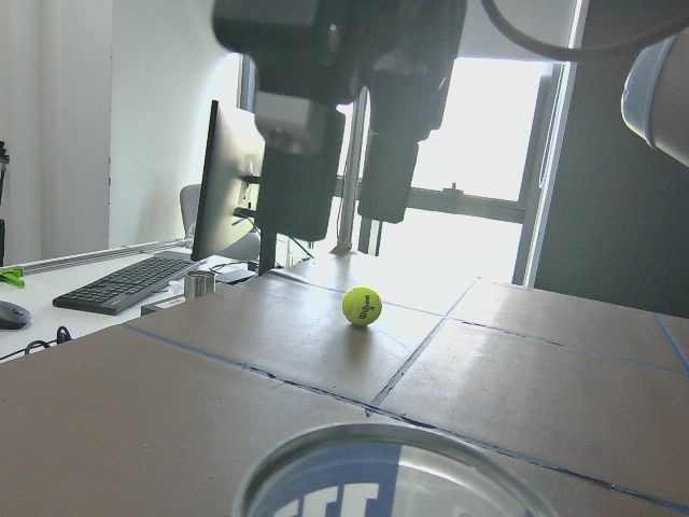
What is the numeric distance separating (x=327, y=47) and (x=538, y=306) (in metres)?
1.040

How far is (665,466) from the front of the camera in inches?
20.83

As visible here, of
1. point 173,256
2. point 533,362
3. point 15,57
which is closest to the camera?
point 533,362

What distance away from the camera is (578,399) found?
669 millimetres

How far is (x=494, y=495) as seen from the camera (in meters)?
0.449

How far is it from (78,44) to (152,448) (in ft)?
7.347

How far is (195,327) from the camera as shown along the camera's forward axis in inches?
29.79

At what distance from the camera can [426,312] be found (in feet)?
3.176

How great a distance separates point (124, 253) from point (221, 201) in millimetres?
631

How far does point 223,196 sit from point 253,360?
50.8cm

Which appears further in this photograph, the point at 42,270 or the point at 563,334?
the point at 42,270

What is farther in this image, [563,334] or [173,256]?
[173,256]

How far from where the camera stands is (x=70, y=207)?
2.304 m

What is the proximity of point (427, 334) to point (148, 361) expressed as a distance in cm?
44.3

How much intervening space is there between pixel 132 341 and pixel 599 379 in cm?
67.1

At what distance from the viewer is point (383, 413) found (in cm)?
57.6

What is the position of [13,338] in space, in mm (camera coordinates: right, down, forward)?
(-582, 136, 877)

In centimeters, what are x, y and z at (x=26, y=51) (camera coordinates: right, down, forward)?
(-142.8, -94.3, 223.0)

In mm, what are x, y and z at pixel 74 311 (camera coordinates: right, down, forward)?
(-557, 104, 1032)

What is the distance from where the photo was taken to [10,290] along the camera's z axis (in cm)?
110.9

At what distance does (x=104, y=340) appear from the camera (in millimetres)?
673

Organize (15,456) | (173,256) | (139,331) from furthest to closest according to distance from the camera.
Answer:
(173,256)
(139,331)
(15,456)

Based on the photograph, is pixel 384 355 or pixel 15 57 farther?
pixel 15 57
